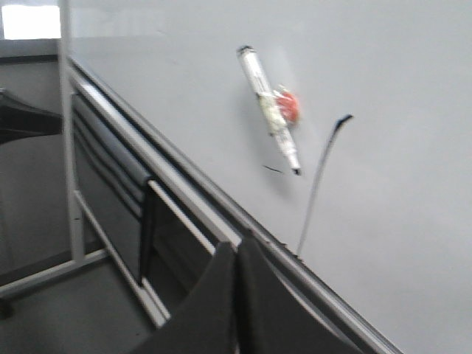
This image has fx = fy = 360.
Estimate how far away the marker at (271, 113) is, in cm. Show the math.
True span ≈ 13.3 cm
Opposite edges: (244, 46), (297, 175)
Apparent span = √((297 - 244)² + (175 - 46)²) = 139 px
Depth = focal length × true span / apparent span = 360 × 13.3 / 139 = 34.4 cm
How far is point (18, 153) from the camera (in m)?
0.938
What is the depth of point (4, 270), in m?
1.102
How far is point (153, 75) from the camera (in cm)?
53.4
